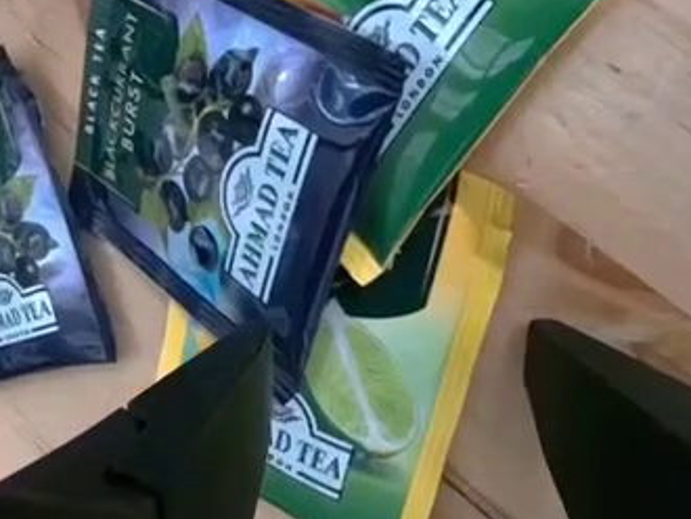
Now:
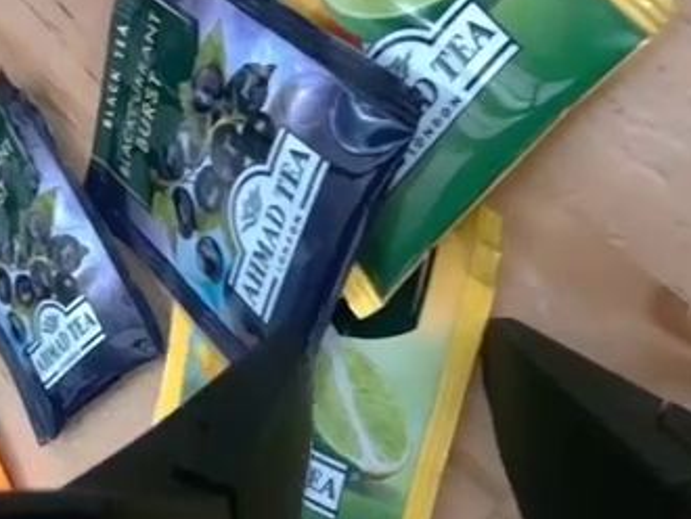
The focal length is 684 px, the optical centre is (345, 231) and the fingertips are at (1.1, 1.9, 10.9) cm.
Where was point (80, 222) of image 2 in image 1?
[54, 214]
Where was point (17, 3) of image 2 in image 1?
out of view
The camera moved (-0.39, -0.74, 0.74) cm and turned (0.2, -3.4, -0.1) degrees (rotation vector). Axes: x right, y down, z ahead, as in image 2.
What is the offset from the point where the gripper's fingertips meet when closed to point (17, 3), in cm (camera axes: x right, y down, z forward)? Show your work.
In image 1: out of view, so can't triangulate
Estimated depth ≈ 13.8 cm
Right of the camera = (x - centre x) * depth / focal length = (17 - 345) * 13.8 / 684 = -6.6 cm
Down from the camera = (y - centre y) * depth / focal length = (3 - 231) * 13.8 / 684 = -4.6 cm
From the fingertips = (right, down, depth) - fingertips = (-6.6, -4.6, 13.8) - (1.1, 1.9, 10.9) = (-7.7, -6.5, 2.9) cm
Would closing now pinch that exact spot? no
